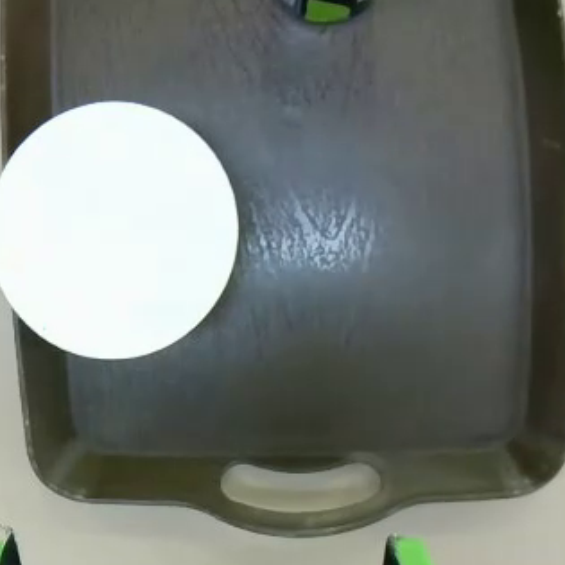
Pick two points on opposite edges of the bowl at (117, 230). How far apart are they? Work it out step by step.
True size ≈ 11.5 cm
Edge pixels: (113, 101), (113, 359)
Size in pixels = 359 - 101 = 258 px
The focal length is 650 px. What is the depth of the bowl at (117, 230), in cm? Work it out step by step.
Depth = focal length * true size / size in pixels = 650 * 11.5 / 258 = 29.0 cm
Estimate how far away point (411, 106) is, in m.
0.301
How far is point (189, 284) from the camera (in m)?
0.278
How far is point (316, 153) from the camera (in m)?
0.311
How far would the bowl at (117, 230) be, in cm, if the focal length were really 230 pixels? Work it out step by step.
Depth = focal length * true size / size in pixels = 230 * 11.5 / 258 = 10.3 cm
